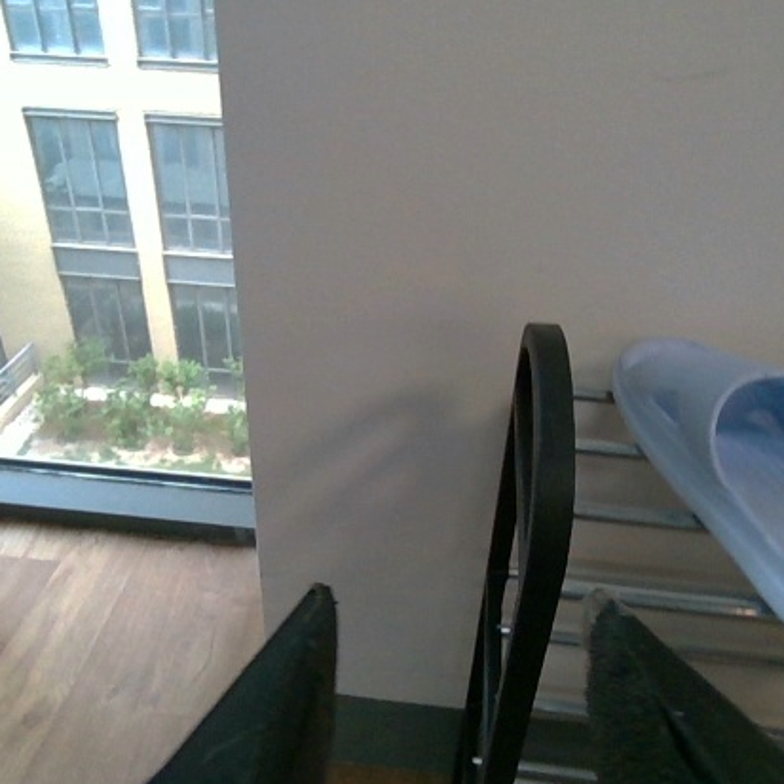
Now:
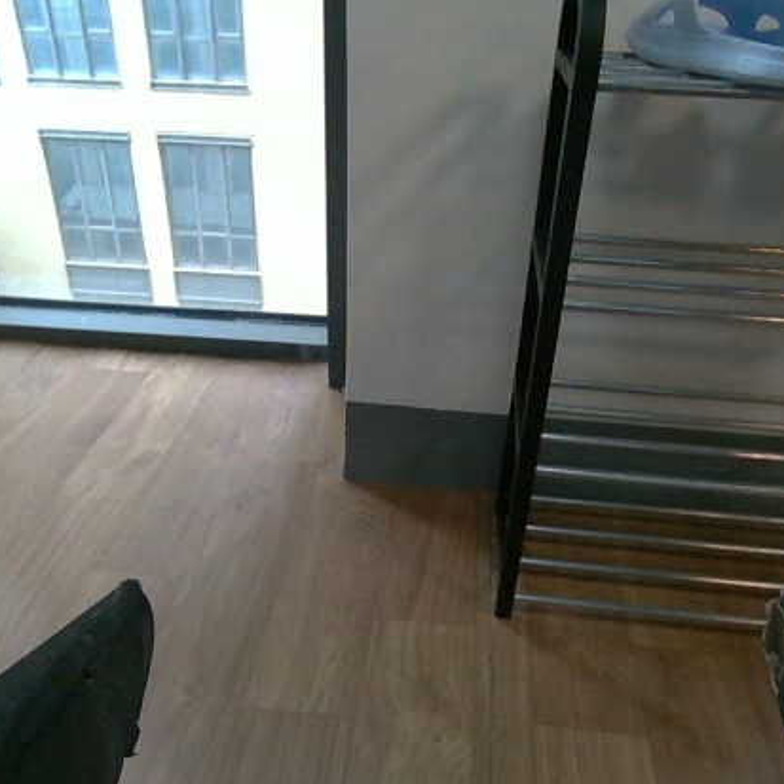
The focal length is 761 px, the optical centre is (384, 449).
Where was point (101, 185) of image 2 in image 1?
[87, 161]
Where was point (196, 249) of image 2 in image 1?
[185, 232]
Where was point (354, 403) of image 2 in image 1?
hidden
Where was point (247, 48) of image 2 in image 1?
hidden
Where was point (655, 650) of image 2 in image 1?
hidden
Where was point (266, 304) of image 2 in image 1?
hidden
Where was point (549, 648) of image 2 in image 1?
hidden
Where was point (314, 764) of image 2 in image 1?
out of view
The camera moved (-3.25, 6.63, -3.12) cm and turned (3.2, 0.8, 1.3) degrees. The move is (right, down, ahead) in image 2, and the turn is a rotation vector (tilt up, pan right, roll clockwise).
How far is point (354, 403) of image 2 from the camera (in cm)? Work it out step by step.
Same point in image 1: hidden, so can't triangulate
Estimated depth ≈ 90.7 cm
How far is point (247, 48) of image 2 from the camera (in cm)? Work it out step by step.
Same point in image 1: hidden, so can't triangulate
Estimated depth ≈ 114.7 cm
